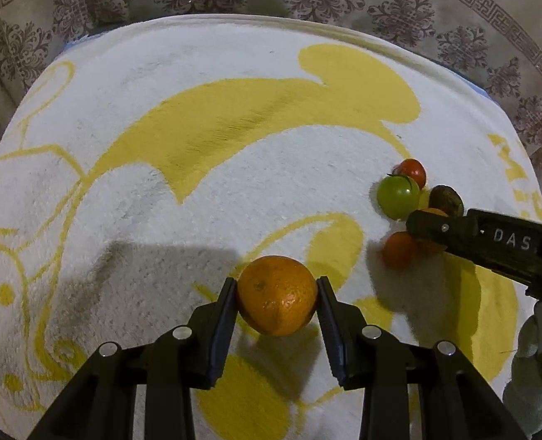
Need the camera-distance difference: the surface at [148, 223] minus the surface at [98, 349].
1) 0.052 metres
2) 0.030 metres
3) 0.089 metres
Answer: 3
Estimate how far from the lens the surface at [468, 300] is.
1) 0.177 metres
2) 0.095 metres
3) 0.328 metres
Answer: 1
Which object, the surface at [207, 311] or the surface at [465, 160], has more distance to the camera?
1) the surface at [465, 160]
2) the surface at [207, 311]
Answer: 1
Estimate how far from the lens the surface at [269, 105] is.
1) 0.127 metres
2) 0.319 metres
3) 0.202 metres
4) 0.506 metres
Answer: 3
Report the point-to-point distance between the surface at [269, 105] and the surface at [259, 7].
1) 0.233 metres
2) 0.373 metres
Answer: 1
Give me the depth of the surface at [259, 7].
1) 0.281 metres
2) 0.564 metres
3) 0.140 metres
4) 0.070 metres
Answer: 1
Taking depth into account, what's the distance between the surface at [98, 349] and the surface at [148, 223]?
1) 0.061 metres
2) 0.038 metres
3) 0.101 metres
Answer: 3
